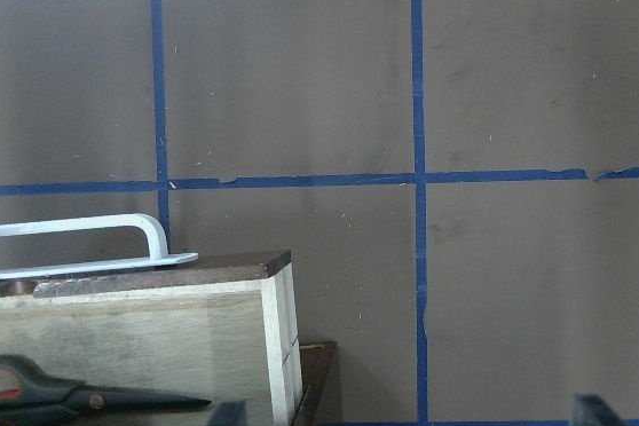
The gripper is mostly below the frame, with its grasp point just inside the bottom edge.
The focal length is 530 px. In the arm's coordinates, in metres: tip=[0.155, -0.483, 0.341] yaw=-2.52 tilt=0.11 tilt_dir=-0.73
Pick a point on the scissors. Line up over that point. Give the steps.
Scissors: at (36, 401)
Spot straight below the gripper: (391, 282)
Error right in the picture ≈ -0.263 m
Error up in the picture ≈ -0.068 m
Picture right, in the arm's axes = (cos(yaw), sin(yaw)) = (cos(-2.52), sin(-2.52)) = (-0.813, -0.582)
Picture up, in the arm's axes = (-sin(yaw), cos(yaw)) = (0.582, -0.813)
Move = error right · picture right + error up · picture up = -0.263 · (-0.813, -0.582) + (-0.068) · (0.582, -0.813) = (0.174, 0.208) m
Target = tip + move = (0.155, -0.483) + (0.174, 0.208) = (0.329, -0.275) m
Distance to move = √(0.174² + 0.208²) = 0.271 m
Lined up already (within 0.02 m)? 0.271 ≥ 0.02, so no
